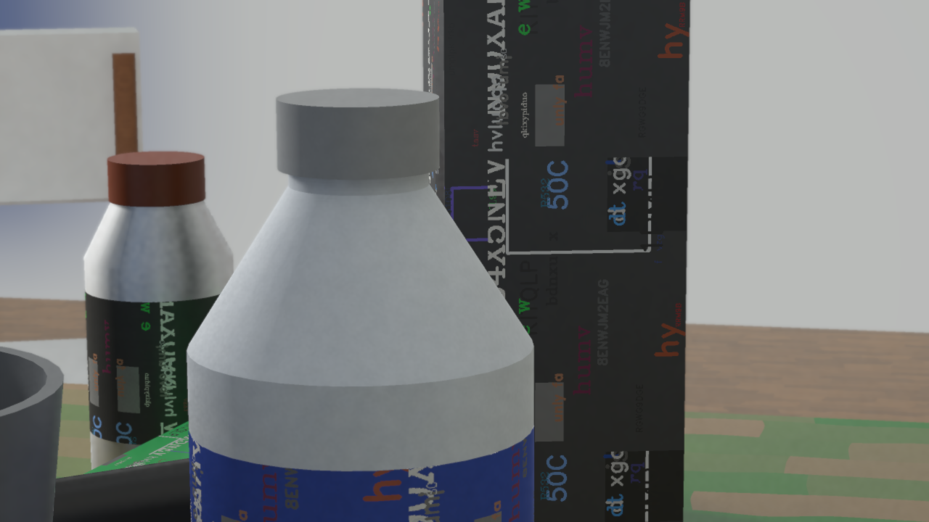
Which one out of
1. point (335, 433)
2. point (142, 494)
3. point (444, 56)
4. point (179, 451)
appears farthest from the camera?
point (179, 451)

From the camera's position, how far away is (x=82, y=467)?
0.742 metres

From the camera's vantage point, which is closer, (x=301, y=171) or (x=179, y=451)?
(x=301, y=171)

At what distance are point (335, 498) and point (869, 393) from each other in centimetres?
418.8

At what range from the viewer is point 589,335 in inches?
23.13

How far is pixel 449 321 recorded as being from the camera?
1.354ft

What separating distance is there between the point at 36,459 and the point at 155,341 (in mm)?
302

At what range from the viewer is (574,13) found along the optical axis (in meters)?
0.572

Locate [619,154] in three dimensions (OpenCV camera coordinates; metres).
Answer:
(0.039, -0.027, 0.579)

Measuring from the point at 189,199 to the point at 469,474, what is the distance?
0.315 meters

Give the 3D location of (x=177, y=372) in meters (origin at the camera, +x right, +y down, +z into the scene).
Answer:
(-0.088, 0.034, 0.709)

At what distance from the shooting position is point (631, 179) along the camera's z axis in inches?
22.86

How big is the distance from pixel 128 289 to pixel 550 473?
0.172 m

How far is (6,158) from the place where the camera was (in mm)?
2849

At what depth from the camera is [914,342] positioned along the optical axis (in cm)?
494.5

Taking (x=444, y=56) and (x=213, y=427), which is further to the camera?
(x=444, y=56)

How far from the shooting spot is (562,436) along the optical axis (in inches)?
23.30
